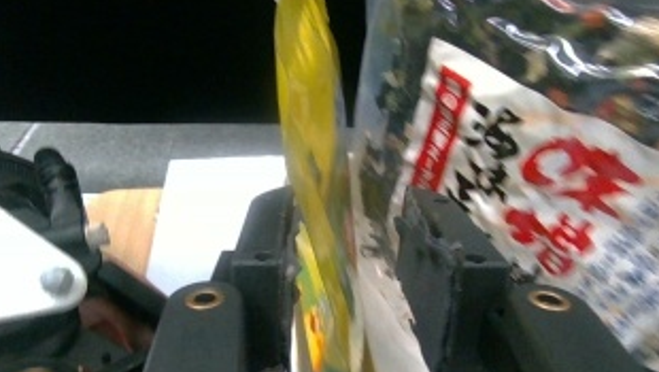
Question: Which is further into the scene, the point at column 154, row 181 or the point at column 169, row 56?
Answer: point at column 154, row 181

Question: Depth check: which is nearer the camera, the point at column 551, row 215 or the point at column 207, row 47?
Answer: point at column 551, row 215

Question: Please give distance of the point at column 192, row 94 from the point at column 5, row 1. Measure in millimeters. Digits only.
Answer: 474

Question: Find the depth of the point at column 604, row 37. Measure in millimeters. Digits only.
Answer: 121

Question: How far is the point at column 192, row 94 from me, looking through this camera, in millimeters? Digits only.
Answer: 1196

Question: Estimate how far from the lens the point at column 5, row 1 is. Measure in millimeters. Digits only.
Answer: 1061

